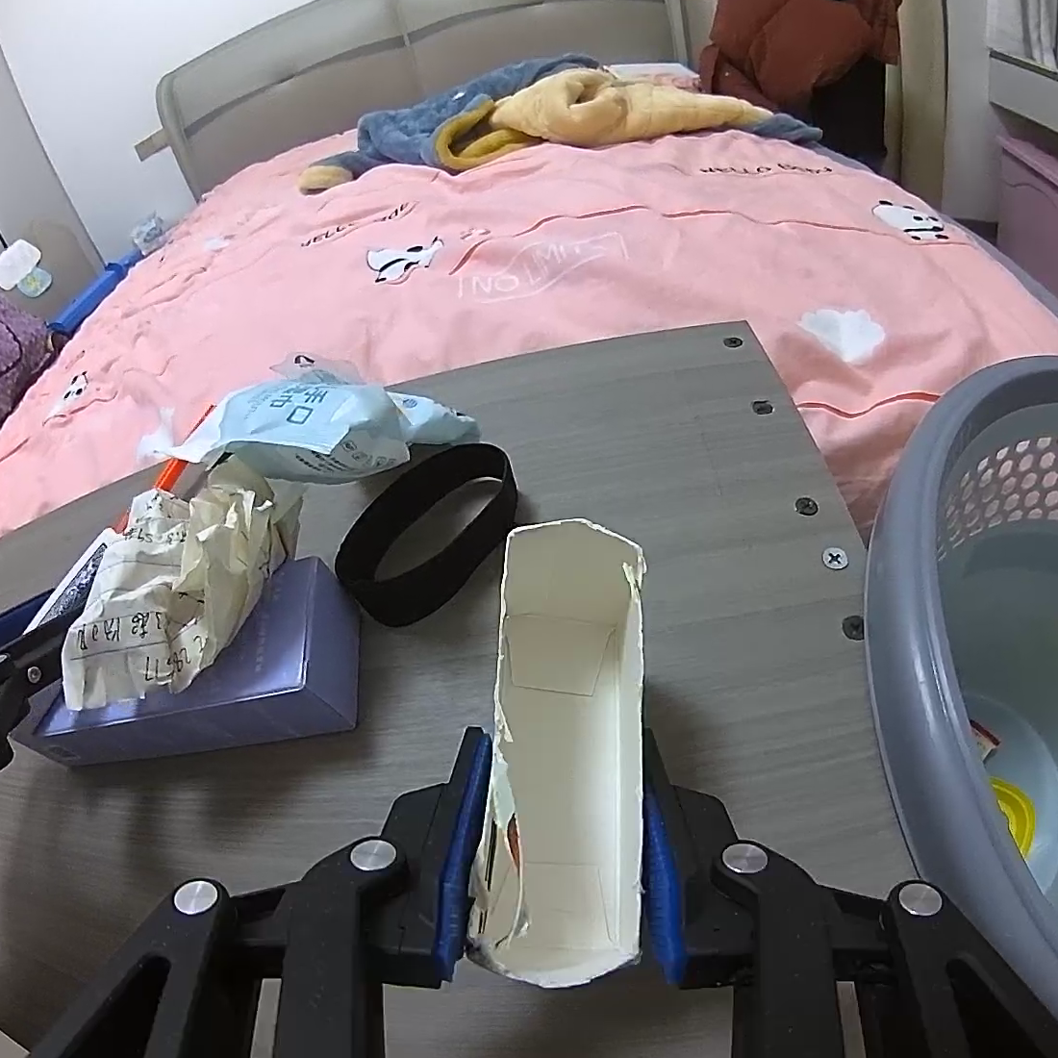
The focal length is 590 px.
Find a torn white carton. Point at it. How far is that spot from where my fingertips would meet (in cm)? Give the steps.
Where the fingertips would meet: at (563, 760), depth ≈ 12.9 cm
Torn white carton: at (573, 683), depth ≈ 10.3 cm
Forward = object depth − fingertip depth = 10.3 − 12.9 = -2.6 cm
Right of the fingertips ≈ 0.2 cm
Down from the fingertips ≈ -2.1 cm
Distance = √(forward² + right² + down²) = √((-2.6)² + 0.2² + (-2.1)²) = 3.3 cm
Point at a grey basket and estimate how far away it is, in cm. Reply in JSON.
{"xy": [1038, 375], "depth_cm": 16.0}
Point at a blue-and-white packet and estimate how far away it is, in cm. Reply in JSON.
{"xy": [316, 423], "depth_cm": 14.2}
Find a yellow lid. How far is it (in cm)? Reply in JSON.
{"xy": [1025, 810], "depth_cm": 28.4}
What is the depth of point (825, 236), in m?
0.42
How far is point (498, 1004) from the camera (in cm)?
11.7
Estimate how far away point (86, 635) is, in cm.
11.7
